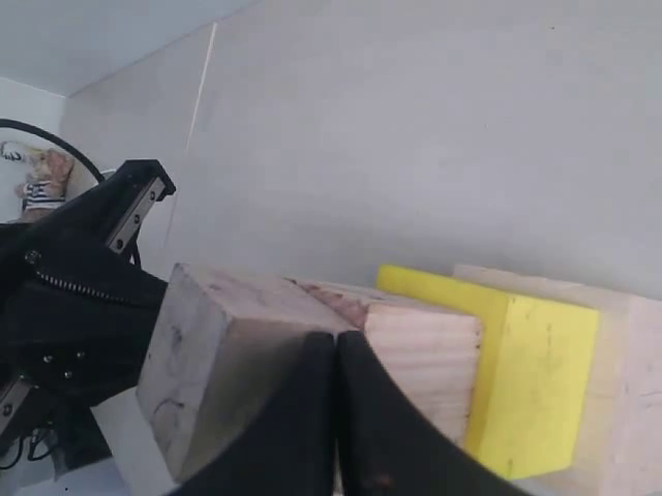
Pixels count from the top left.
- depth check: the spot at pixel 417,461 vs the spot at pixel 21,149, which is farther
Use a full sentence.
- Between the spot at pixel 21,149 and the spot at pixel 417,461, the one that lies farther from the camera is the spot at pixel 21,149.
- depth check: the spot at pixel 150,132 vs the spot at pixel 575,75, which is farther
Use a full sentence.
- Between the spot at pixel 575,75 and the spot at pixel 150,132, the one that lies farther from the camera is the spot at pixel 150,132.
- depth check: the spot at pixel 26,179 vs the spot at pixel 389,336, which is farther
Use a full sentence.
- Between the spot at pixel 389,336 and the spot at pixel 26,179, the one that lies farther from the camera is the spot at pixel 26,179.
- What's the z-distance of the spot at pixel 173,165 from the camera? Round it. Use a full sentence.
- From the look of it, the spot at pixel 173,165 is 33 inches from the camera.
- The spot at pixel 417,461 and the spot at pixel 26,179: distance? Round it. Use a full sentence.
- The actual distance between the spot at pixel 417,461 and the spot at pixel 26,179 is close to 74 inches.
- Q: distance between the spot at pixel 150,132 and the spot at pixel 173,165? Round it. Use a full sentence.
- The straight-line distance between the spot at pixel 150,132 and the spot at pixel 173,165 is 7 inches.
